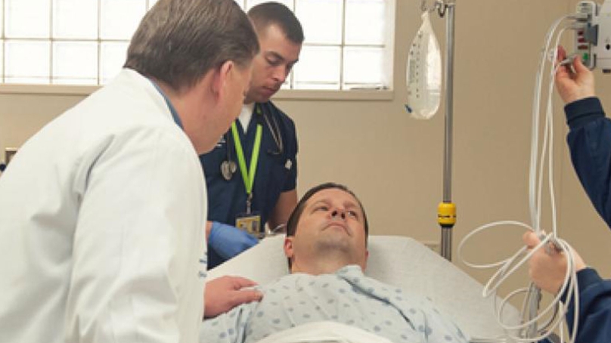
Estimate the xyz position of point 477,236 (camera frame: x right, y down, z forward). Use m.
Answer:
(0.75, 0.28, 4.33)

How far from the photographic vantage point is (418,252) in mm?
2963

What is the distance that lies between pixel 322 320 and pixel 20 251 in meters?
1.13

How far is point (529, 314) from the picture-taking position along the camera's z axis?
6.90 ft

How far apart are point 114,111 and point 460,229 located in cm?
308

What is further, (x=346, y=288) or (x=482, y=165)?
(x=482, y=165)

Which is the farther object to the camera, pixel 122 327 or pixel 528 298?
pixel 528 298

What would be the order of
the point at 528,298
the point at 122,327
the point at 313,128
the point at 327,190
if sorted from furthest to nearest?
1. the point at 313,128
2. the point at 327,190
3. the point at 528,298
4. the point at 122,327

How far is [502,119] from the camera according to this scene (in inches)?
170

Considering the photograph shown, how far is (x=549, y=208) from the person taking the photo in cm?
434

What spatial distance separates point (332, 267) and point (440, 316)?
0.38 metres

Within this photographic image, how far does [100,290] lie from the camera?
4.33ft

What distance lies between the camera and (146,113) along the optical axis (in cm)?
145

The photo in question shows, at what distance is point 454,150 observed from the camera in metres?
4.33

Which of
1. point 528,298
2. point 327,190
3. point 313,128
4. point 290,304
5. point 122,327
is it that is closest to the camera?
point 122,327

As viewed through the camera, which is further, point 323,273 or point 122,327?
point 323,273

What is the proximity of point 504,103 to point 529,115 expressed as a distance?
0.12m

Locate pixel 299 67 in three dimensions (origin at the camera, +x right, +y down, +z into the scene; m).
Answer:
(-0.03, -0.48, 4.56)

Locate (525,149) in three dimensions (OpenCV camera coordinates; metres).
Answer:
(0.96, -0.09, 4.34)

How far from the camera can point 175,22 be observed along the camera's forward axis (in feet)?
5.10

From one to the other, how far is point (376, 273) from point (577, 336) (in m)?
1.20

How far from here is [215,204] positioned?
10.7 feet

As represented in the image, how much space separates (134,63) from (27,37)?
313 centimetres
